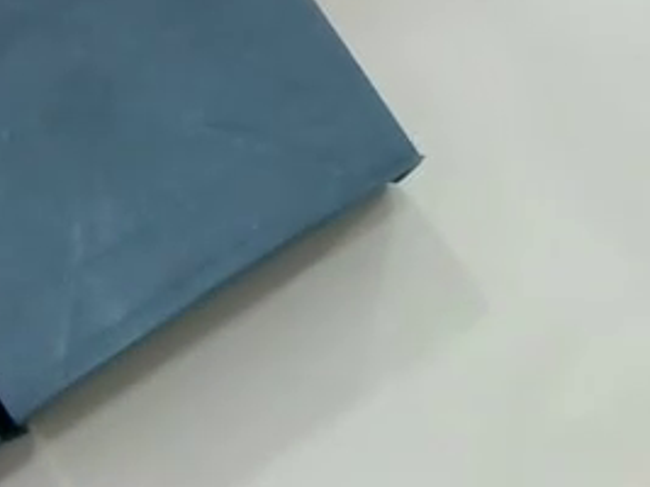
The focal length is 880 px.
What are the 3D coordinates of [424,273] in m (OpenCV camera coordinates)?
(0.050, 0.015, 0.439)

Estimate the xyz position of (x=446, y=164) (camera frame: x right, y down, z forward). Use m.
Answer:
(0.064, -0.042, 0.462)

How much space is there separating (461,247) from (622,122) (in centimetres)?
12.4

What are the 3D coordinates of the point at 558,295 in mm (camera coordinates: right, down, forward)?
(118, 25, 435)

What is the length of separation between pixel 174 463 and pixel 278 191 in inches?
5.37

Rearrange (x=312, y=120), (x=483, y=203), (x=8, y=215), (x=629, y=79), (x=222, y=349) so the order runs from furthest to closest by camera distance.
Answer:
1. (x=629, y=79)
2. (x=483, y=203)
3. (x=222, y=349)
4. (x=312, y=120)
5. (x=8, y=215)

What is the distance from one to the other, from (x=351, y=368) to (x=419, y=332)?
1.50 inches

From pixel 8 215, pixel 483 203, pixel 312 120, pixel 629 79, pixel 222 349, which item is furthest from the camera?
pixel 629 79

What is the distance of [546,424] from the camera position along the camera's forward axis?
0.410 metres

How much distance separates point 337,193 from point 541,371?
0.135 meters

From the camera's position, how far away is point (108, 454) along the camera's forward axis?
0.402m

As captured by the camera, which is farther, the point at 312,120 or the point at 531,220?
the point at 531,220

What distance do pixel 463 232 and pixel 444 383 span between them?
0.080 meters

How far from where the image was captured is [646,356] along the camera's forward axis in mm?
423

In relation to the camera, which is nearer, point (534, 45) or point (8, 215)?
point (8, 215)

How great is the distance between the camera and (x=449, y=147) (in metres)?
0.466

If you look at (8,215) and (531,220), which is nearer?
(8,215)

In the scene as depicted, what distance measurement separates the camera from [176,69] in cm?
38.7

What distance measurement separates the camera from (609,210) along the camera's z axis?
1.489 ft

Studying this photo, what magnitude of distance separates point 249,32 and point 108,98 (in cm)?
7.0

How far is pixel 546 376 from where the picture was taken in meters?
0.419

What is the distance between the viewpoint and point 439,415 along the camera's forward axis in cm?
41.1

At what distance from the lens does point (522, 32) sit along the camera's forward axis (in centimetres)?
49.7
